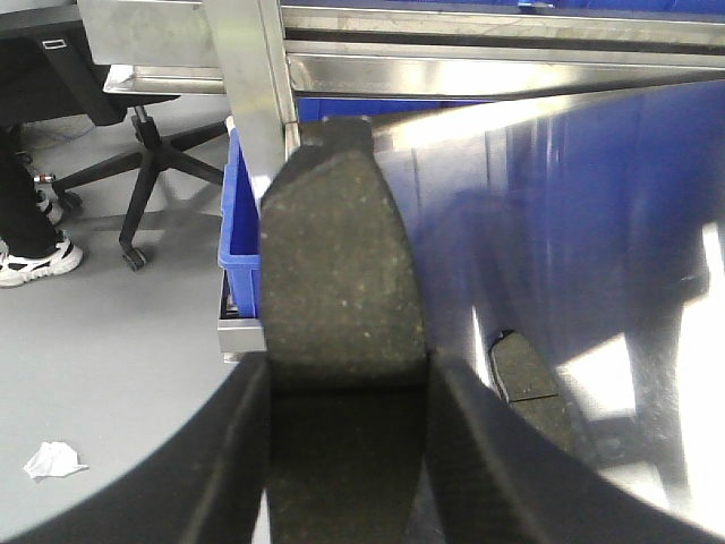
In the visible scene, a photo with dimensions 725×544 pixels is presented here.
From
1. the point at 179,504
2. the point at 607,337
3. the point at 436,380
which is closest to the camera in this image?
the point at 179,504

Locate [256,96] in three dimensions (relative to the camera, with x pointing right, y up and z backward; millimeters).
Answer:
(-93, 149, -554)

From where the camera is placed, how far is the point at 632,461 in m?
0.324

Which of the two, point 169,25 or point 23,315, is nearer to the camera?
point 169,25

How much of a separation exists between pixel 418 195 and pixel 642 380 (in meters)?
0.225

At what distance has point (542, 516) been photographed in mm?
62

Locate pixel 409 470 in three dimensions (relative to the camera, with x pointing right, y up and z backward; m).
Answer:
(0.013, -0.048, -0.120)

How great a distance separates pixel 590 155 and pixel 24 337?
1.371 metres

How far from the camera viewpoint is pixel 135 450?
3.838ft

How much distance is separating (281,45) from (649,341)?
1.286ft

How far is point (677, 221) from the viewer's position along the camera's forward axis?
0.448 m

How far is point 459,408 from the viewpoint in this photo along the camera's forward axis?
0.092m

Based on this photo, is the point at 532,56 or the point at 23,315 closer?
the point at 532,56

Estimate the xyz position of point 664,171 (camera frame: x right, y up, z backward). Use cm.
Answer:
(27.2, 6.6, -48.9)

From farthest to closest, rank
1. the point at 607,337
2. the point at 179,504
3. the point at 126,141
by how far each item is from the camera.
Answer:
the point at 126,141, the point at 607,337, the point at 179,504

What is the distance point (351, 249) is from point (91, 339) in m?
1.416

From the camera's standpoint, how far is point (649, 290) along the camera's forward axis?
403mm

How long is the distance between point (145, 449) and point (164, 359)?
20.9 centimetres

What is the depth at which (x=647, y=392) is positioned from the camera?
0.351 m

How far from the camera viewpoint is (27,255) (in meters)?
1.464

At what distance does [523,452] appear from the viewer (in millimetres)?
78

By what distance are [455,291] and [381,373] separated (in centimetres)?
30.8
